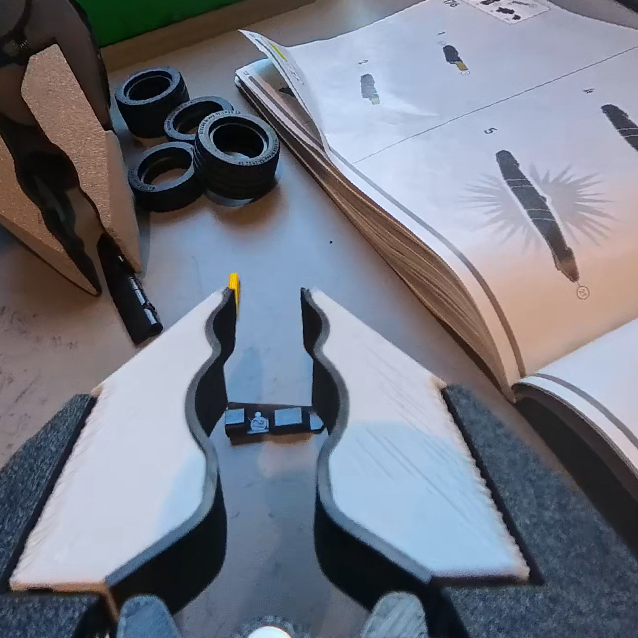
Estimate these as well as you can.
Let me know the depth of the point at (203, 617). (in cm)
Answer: about 15.0 cm
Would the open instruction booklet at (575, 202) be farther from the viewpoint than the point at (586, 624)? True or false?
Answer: true
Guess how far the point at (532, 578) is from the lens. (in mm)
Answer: about 65 mm
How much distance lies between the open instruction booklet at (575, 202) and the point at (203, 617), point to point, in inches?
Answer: about 7.7 in
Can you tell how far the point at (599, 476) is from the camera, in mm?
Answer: about 168 mm
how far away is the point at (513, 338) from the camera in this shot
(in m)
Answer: about 0.176 m
